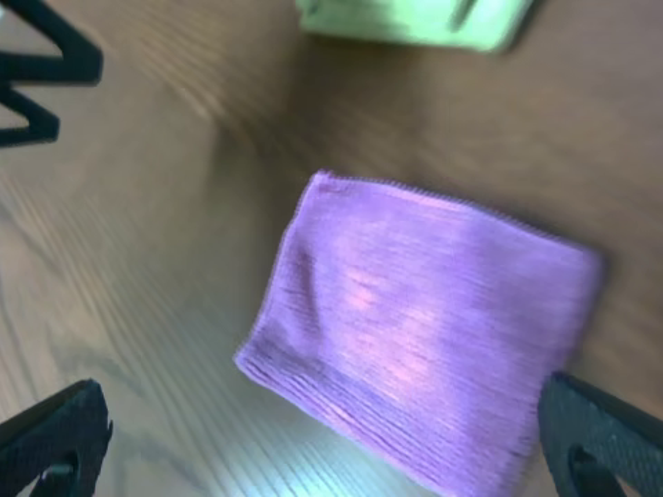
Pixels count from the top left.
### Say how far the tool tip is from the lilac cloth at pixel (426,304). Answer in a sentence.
Measured at the fingertips, my distance to the lilac cloth at pixel (426,304) is 125 mm.

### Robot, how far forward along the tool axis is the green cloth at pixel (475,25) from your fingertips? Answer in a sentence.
The remaining forward travel before the fingers are even with the green cloth at pixel (475,25) is 231 mm.

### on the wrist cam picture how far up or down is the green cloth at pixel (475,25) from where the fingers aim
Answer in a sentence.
The up/down move of the end effector in its own frame that lines it up with the green cloth at pixel (475,25) is 81 mm up.

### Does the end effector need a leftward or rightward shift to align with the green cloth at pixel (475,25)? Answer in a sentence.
Relative to the gripper, the green cloth at pixel (475,25) is on the right.

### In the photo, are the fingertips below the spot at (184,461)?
No.

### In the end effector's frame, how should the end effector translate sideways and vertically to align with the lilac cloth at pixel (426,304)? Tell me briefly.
The gripper should go 51 mm right and 39 mm down.

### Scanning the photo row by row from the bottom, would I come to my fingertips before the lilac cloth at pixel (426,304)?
Yes.

